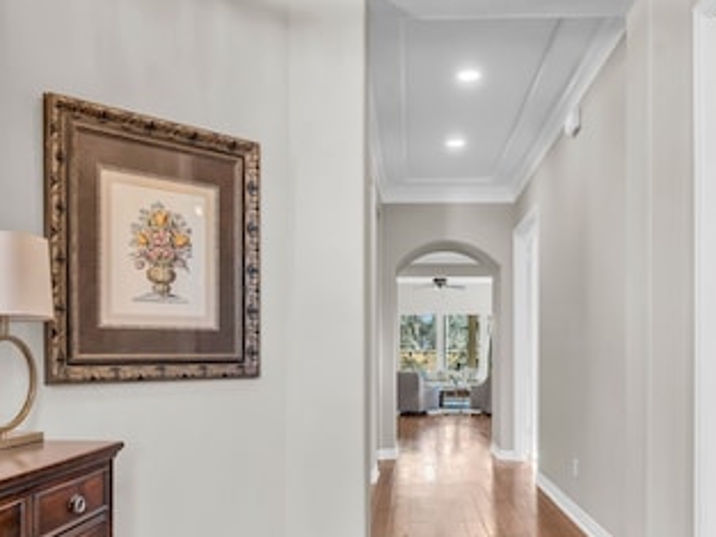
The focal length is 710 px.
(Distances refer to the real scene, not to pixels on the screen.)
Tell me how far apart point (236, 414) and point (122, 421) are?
49 centimetres

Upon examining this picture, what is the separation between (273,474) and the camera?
3.04 meters

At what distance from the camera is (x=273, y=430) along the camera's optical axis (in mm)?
3056

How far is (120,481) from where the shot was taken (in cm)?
260

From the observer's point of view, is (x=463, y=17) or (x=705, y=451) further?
(x=463, y=17)

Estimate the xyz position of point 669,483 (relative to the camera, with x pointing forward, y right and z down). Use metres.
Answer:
(2.91, 1.34, 0.93)

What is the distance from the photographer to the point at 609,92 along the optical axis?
4.13 metres

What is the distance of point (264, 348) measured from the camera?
3.07m

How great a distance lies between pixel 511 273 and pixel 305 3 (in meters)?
4.82

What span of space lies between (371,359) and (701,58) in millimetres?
1956

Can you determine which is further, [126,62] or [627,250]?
[627,250]

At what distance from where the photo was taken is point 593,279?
439cm

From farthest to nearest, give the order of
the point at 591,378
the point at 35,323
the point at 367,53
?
the point at 591,378 > the point at 367,53 > the point at 35,323

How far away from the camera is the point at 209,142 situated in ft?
9.74

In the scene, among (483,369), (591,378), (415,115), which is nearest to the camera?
(591,378)

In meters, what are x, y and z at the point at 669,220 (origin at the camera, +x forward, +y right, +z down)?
(3.04, 1.34, -0.20)

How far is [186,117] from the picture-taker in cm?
295

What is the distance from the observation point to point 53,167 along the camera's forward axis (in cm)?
257

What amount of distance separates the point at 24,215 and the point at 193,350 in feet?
2.52

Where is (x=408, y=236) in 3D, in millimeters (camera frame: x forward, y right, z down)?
(7682, 552, -317)

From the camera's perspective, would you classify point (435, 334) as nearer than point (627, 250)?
No

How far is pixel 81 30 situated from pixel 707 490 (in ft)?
9.69

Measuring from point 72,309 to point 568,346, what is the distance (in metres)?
3.63
